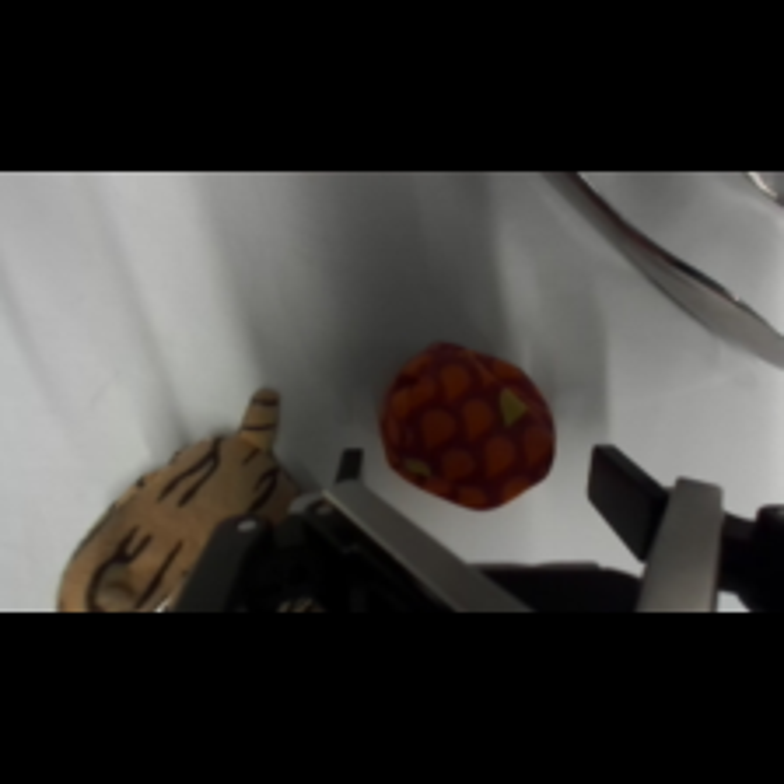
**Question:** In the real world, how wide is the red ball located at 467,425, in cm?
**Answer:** 6.5cm

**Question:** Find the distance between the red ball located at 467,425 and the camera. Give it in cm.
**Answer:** 15.0cm

